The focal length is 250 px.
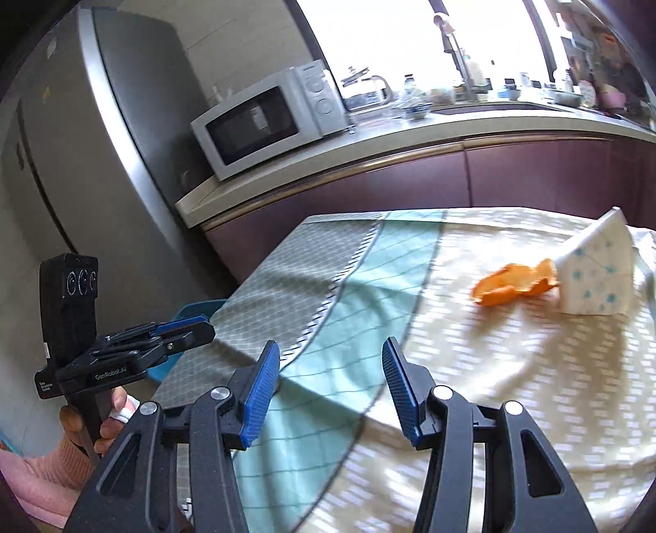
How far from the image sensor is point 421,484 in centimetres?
11.0

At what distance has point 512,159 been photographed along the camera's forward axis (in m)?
0.467

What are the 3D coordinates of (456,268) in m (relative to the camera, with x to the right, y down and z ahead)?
(0.132, -0.016, 0.237)

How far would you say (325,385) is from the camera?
7.44 inches

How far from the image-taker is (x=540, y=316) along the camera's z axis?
0.516 feet

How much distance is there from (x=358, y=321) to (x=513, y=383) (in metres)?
0.148

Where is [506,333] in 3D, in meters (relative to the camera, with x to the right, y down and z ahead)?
(0.143, 0.040, 0.165)

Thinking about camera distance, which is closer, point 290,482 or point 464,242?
point 290,482

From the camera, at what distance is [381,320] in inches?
8.82

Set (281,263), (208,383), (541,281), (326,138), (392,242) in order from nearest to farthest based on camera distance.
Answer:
(541,281)
(208,383)
(392,242)
(281,263)
(326,138)

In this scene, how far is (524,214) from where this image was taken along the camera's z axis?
24.1 centimetres

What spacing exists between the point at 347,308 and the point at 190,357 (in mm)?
204

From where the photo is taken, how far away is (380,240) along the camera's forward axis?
318 mm

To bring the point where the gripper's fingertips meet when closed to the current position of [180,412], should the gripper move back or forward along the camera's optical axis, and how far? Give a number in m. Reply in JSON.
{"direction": "back", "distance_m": 0.062}

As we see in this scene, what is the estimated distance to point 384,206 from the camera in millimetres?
585

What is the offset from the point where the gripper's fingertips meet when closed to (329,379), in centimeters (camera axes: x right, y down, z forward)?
(-0.1, 4.0, 6.3)

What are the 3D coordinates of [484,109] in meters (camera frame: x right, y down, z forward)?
(0.620, -0.701, 0.682)

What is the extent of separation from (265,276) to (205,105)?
101.0 centimetres

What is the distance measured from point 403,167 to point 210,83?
0.964m

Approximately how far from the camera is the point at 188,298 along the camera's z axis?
2.242 feet

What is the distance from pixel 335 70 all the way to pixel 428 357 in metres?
1.106

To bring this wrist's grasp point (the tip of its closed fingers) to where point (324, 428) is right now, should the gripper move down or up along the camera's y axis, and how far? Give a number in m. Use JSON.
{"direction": "down", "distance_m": 0.070}

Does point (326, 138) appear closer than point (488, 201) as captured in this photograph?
No

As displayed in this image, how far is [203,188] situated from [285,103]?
1.198 ft

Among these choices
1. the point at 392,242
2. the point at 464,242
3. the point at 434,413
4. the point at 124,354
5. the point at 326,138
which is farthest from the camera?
the point at 326,138

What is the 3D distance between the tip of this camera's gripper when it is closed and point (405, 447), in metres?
0.086
